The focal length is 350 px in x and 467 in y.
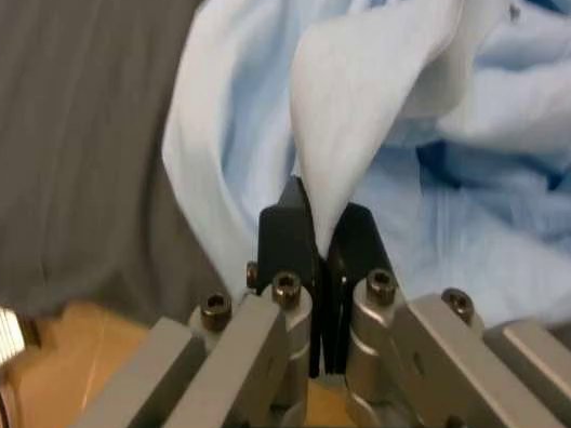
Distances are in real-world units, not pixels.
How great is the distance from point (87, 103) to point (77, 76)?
0.061 feet

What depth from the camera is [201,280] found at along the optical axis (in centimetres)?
25.9

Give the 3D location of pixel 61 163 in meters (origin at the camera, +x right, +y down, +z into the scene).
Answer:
(-0.158, -0.027, 0.240)

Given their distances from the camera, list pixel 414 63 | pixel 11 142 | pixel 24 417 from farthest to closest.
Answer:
pixel 24 417
pixel 11 142
pixel 414 63

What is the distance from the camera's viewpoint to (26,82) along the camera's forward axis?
243 millimetres

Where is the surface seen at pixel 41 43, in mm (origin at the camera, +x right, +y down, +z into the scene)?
(-182, -95, 251)

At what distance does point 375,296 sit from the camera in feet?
0.317

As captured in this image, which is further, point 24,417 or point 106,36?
point 24,417

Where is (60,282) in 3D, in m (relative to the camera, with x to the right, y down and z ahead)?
(-0.178, 0.041, 0.271)

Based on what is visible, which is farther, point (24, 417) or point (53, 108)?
point (24, 417)

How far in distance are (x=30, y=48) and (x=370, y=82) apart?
26.1 cm

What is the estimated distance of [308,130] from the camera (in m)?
0.125

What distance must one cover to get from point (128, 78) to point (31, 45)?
0.234 ft

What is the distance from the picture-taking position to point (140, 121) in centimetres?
25.4

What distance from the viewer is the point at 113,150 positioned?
0.245m

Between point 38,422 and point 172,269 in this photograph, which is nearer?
point 172,269

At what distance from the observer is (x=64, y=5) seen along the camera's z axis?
262 mm

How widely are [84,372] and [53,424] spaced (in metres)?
0.108

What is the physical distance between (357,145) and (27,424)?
1.020m

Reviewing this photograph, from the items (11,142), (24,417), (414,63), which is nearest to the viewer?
(414,63)

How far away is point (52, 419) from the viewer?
82.3 cm

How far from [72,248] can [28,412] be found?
792 mm

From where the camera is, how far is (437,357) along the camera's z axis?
0.077 metres
